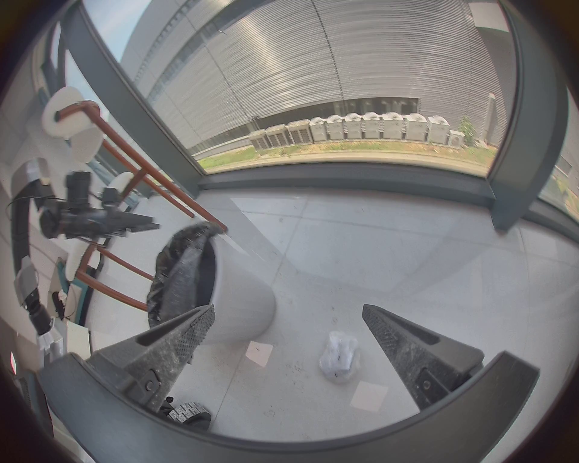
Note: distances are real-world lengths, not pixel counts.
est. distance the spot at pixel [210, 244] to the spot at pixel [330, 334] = 32 cm
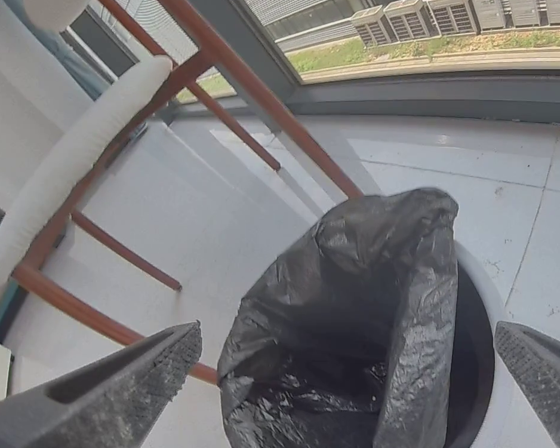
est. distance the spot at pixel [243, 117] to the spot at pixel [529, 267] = 114 cm
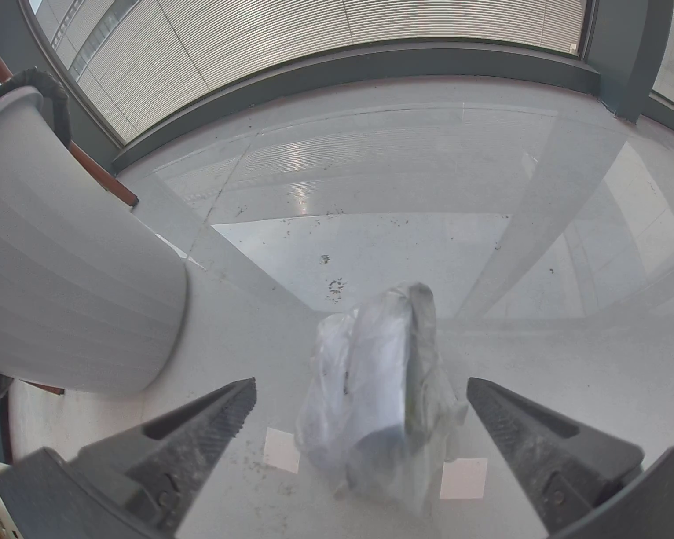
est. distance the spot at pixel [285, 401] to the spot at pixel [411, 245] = 16 cm
